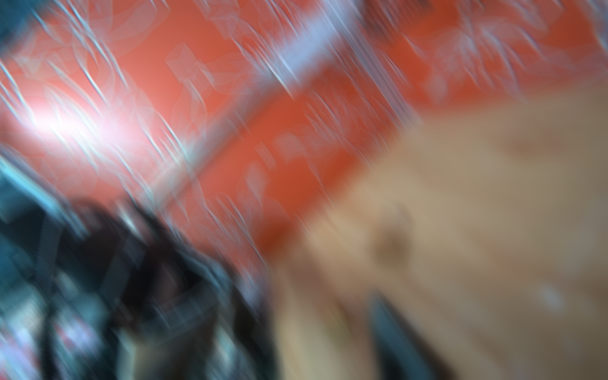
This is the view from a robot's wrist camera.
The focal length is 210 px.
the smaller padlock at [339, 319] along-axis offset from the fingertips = 16 centimetres
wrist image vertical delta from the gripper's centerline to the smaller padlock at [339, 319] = 26 centimetres down
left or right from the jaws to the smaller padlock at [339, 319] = Right
